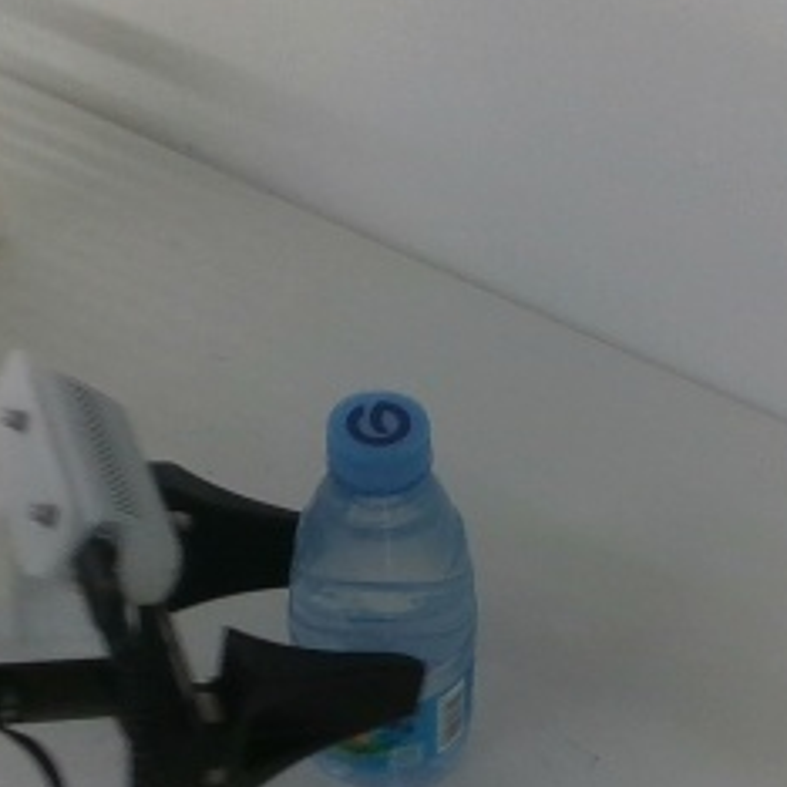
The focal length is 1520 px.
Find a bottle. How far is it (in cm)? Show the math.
Position in the image: (381, 580)
Endpoints: (290, 593), (472, 593)
Apparent size = 472 − 290 = 182 px
Physical size ≈ 5.8 cm
Distance = focal length × physical size ÷ apparent size = 1520 × 5.8 ÷ 182 = 48.4 cm
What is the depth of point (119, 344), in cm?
71.9
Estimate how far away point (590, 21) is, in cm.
62.6
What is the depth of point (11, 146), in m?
0.814
